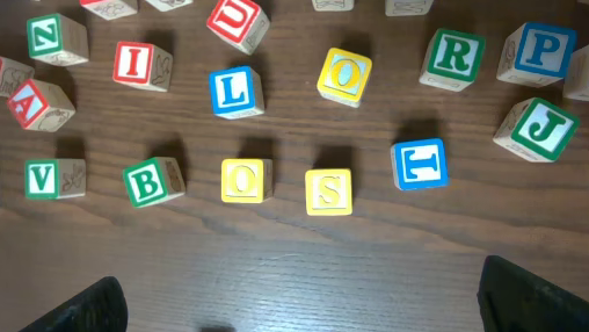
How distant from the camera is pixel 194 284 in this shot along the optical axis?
11.72 inches

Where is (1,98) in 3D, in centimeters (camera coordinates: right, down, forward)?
(-25.9, -6.0, 32.6)

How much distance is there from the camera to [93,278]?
31.2cm

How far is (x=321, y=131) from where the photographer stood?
0.919ft

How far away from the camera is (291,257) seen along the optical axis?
0.28 meters

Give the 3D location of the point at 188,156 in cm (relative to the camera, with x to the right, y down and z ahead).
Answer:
(-8.4, -0.8, 29.7)

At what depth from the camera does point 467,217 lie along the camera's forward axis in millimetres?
264

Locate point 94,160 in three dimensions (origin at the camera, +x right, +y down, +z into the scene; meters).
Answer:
(-0.167, -0.004, 0.311)

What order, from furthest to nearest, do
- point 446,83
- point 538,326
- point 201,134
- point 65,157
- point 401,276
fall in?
point 65,157 → point 201,134 → point 401,276 → point 446,83 → point 538,326

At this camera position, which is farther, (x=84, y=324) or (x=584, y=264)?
(x=584, y=264)

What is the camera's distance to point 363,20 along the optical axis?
274 millimetres

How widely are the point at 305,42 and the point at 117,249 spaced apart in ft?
0.74

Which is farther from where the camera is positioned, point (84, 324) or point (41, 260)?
point (41, 260)

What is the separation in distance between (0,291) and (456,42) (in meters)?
0.42

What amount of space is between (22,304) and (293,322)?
0.24m

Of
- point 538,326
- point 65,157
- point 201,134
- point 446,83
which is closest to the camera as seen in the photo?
point 538,326

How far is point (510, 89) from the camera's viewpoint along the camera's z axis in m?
0.26

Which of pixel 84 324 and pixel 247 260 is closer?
pixel 84 324

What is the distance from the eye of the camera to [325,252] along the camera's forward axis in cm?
28.0

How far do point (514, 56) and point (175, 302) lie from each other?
0.983 ft

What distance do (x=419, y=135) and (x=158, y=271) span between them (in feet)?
0.75

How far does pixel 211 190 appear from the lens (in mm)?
294

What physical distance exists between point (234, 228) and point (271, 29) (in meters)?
0.15
